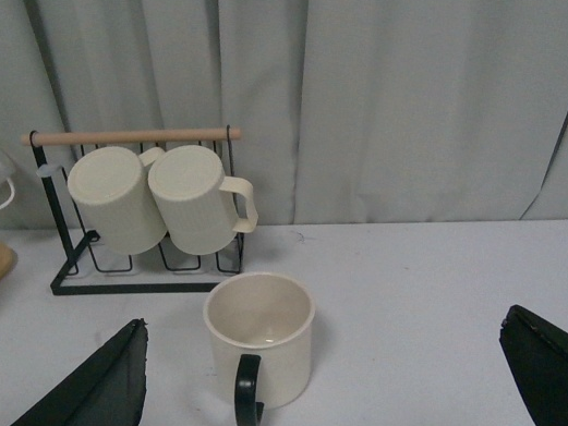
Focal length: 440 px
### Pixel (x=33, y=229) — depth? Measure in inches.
about 25 in

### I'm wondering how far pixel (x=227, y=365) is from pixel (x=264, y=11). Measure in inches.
about 14 in

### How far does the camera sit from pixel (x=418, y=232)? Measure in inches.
about 24 in

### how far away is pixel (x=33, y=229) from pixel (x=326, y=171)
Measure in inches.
about 17 in

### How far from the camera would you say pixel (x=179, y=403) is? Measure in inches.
about 15 in

